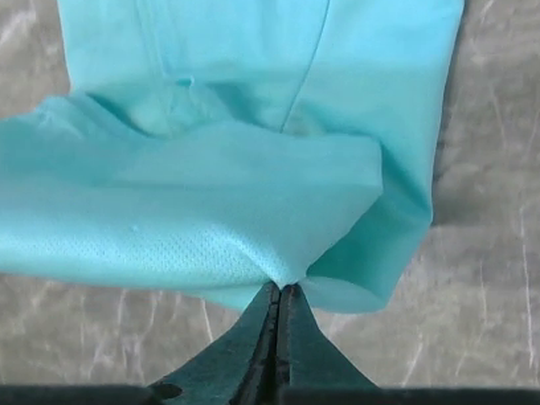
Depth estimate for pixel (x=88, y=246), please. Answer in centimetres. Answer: 17.0cm
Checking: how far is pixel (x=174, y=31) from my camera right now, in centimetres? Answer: 32.6cm
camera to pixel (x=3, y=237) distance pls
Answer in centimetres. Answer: 18.5cm
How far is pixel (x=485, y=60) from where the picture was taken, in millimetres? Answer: 261mm
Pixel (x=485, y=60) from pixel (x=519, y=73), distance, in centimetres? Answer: 1.8cm
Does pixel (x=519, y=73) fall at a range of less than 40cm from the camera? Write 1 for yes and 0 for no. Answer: 1
